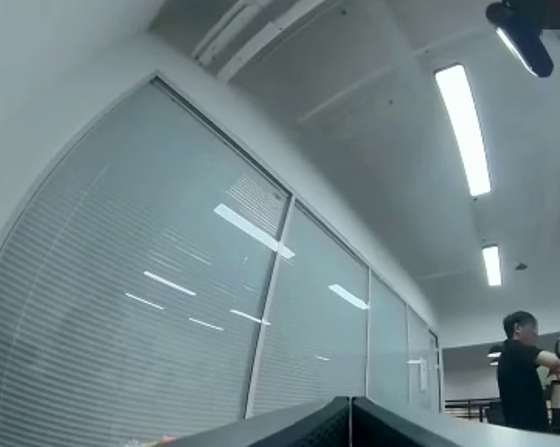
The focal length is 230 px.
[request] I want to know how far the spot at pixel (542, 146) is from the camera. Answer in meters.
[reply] Roughly 1.70 metres.
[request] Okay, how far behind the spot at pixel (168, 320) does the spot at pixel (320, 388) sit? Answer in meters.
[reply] 0.32 metres behind.
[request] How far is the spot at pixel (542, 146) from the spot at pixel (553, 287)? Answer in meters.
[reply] 3.08 metres
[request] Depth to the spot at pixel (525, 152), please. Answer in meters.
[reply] 1.86 metres from the camera.
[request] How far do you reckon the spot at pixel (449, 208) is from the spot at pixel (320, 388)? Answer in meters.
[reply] Best guess: 2.92 metres.
